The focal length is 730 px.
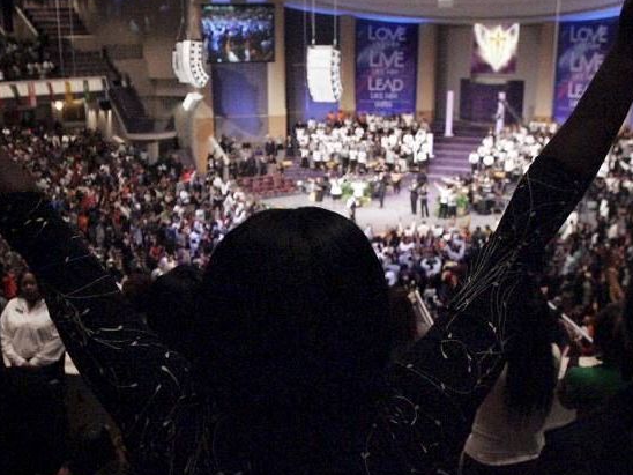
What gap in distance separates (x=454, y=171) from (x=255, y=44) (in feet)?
22.5

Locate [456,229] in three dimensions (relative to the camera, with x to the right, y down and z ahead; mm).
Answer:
(2661, -149, 13879)

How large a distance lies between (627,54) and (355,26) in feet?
76.3

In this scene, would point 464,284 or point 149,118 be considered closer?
point 464,284

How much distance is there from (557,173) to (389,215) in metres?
16.2

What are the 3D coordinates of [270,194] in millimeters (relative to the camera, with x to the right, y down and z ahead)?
(-1142, -1063, 18253)

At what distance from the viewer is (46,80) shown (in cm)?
2052

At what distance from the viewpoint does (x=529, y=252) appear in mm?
739

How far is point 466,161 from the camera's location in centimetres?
2178

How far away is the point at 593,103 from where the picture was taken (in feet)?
2.57

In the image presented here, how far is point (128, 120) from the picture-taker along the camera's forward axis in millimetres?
21586

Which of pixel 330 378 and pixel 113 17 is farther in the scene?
pixel 113 17

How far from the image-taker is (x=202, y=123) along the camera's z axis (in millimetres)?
19920

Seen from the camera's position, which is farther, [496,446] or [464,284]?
[496,446]

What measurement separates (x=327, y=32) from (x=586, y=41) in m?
7.46

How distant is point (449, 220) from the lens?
16.3m

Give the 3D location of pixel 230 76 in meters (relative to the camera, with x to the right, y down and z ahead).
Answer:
(-2.42, -4.51, 20.59)

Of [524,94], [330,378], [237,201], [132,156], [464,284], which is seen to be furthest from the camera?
[524,94]

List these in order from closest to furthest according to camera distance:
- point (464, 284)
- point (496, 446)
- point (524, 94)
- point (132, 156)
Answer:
point (464, 284), point (496, 446), point (132, 156), point (524, 94)

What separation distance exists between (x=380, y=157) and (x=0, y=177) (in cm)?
1911

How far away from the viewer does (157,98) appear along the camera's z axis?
2296 cm

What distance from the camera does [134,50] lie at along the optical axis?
76.9ft

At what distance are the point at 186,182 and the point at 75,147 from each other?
11.7ft
